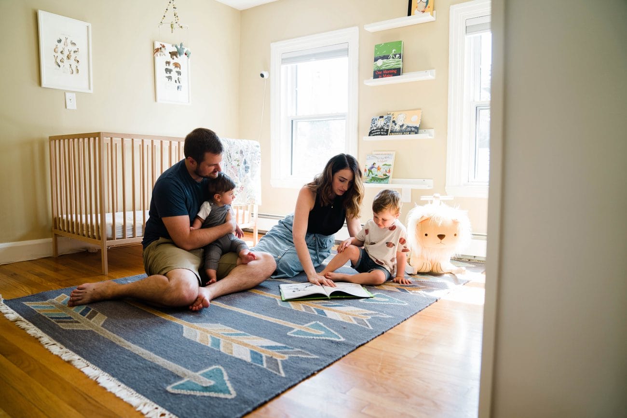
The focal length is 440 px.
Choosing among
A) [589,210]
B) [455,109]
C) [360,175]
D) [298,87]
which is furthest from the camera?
[298,87]

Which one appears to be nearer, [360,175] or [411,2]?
[360,175]

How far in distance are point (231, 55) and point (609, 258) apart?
410 cm

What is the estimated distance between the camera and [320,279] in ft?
6.95

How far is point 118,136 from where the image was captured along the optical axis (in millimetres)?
2539

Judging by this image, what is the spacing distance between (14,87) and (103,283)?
1.67m

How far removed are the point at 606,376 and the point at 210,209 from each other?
166 cm

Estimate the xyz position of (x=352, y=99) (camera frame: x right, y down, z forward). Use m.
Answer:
(0.32, -0.90, 3.61)

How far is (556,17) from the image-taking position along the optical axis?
73 cm

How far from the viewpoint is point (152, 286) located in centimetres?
178

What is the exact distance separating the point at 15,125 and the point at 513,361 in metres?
3.10

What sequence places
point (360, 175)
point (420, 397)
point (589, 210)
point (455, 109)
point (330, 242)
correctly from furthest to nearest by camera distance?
point (455, 109) → point (330, 242) → point (360, 175) → point (420, 397) → point (589, 210)

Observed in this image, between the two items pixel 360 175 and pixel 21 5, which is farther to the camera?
pixel 21 5

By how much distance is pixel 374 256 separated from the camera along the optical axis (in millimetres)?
2305

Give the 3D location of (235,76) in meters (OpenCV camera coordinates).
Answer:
(-0.77, -1.31, 4.32)

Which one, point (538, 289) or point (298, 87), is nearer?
point (538, 289)

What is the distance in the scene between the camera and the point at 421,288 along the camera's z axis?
7.37 feet

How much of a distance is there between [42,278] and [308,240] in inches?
57.1

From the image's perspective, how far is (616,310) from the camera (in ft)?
2.32

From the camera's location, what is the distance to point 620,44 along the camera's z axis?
2.23 ft

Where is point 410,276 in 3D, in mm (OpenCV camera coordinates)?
(559, 390, 2531)

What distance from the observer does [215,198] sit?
2.06m

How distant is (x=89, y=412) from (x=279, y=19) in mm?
3745
